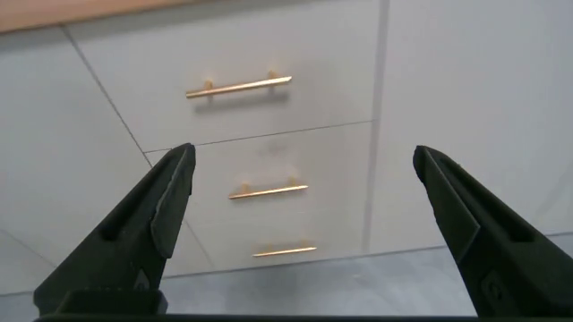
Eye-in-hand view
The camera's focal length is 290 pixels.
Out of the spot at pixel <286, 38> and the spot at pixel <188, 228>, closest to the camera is the spot at pixel <286, 38>.
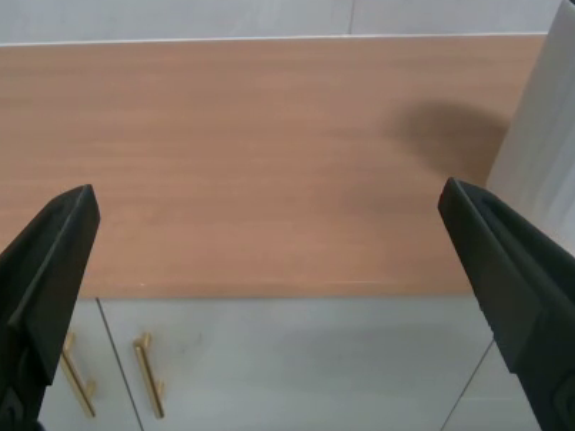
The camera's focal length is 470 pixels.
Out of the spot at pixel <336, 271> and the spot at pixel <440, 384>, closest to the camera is the spot at pixel <336, 271>.
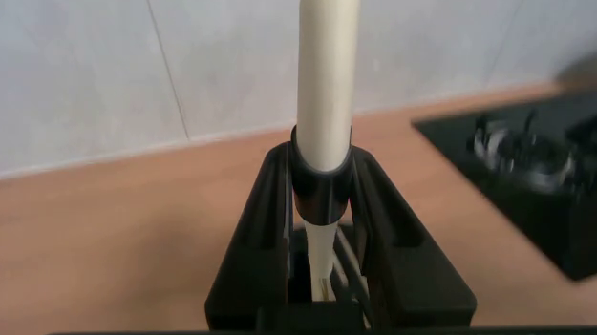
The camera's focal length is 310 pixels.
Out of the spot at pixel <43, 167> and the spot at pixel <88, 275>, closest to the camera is the spot at pixel <88, 275>.
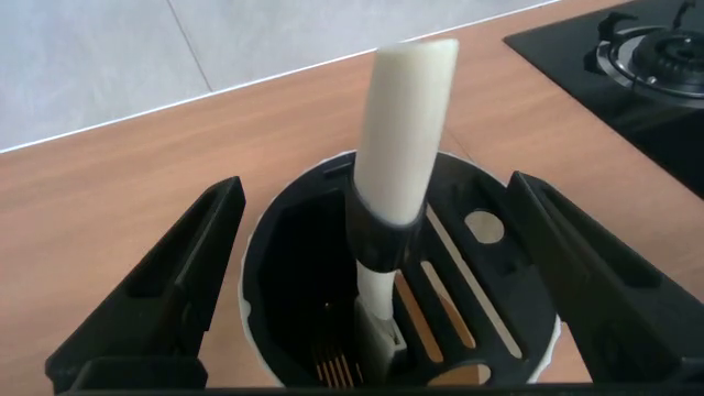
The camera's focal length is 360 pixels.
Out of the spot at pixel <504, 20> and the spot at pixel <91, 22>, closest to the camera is the spot at pixel <91, 22>.
